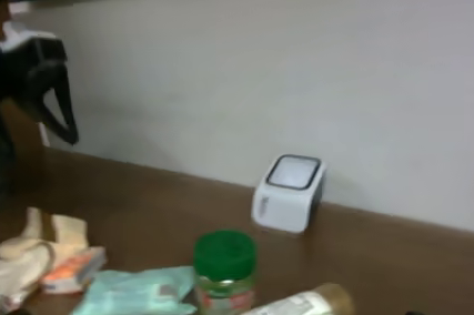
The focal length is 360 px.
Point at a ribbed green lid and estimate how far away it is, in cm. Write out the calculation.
Position in the image: (223, 254)
Opposite edges: (194, 255), (255, 255)
Apparent size = 255 - 194 = 61 px
True size ≈ 6.1 cm
Depth = focal length · true size / apparent size = 360 · 6.1 / 61 = 36.0 cm
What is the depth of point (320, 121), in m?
0.61
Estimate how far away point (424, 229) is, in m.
0.56
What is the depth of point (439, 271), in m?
0.46
